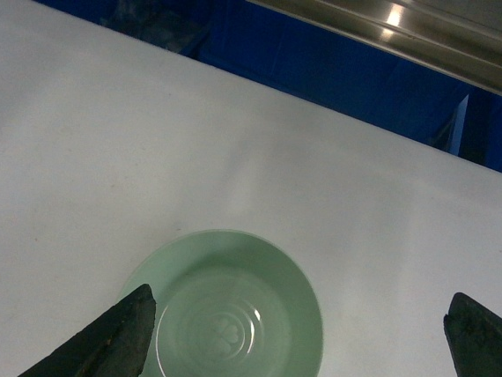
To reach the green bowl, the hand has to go left.
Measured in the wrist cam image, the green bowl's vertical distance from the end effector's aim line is twelve centimetres down.
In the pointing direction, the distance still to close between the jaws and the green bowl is eight centimetres.
